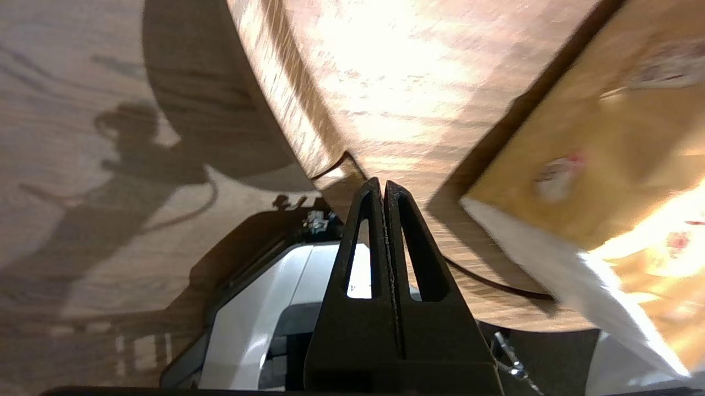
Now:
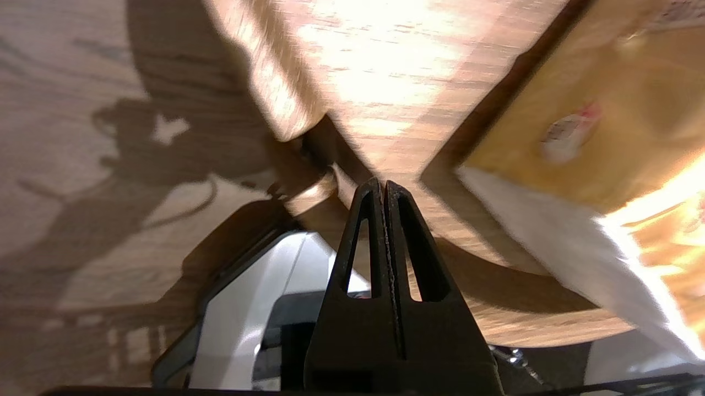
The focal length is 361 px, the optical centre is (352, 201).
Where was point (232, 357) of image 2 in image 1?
[238, 366]
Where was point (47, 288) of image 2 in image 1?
[58, 295]
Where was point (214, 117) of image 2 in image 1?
[224, 131]
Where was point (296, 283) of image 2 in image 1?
[303, 294]
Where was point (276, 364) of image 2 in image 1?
[281, 373]
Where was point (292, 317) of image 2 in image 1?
[298, 326]
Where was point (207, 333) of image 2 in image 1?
[216, 341]
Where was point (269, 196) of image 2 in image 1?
[275, 207]
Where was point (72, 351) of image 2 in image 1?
[81, 357]
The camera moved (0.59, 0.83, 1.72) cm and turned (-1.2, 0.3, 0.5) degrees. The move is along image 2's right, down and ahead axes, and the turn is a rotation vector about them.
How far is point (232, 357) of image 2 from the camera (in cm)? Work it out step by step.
Same point in image 1: (238, 366)
Lens distortion: small
Corrected for the turn = (238, 366) rotated by (1.2, -0.3, -0.5) degrees = (238, 358)
Shift in x = 238 - 232 = 6 px, too small to triangulate
Estimated depth ~ 54.1 cm
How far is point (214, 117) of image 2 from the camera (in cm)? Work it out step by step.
Same point in image 1: (224, 131)
Lens distortion: small
Corrected for the turn = (224, 131) rotated by (1.2, -0.3, -0.5) degrees = (221, 124)
Shift in x = 221 - 214 = 7 px, too small to triangulate
Estimated depth ~ 69.2 cm
